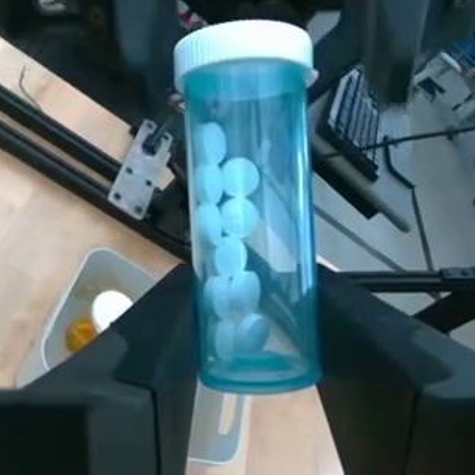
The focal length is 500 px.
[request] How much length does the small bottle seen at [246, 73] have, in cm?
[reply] 6.4 centimeters
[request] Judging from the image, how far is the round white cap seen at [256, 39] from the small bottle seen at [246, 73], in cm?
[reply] 0.6 centimeters
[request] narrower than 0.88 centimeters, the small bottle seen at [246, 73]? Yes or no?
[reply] No
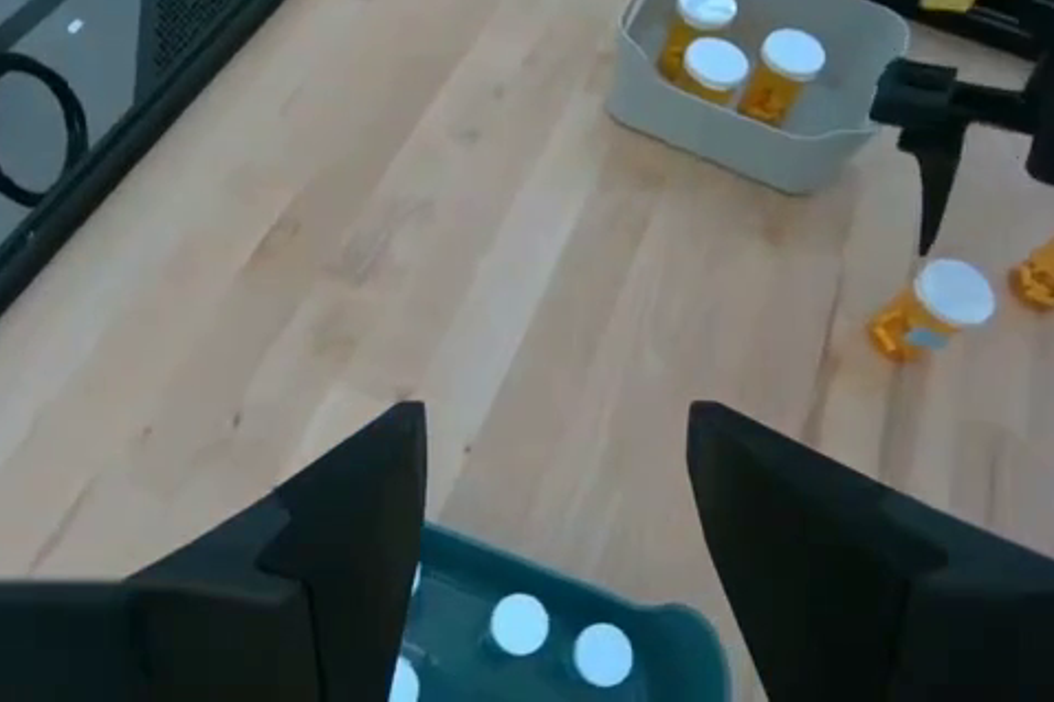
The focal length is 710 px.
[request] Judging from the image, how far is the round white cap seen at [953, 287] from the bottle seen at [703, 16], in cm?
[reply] 25.5 centimeters
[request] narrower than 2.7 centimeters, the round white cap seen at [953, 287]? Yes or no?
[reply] No
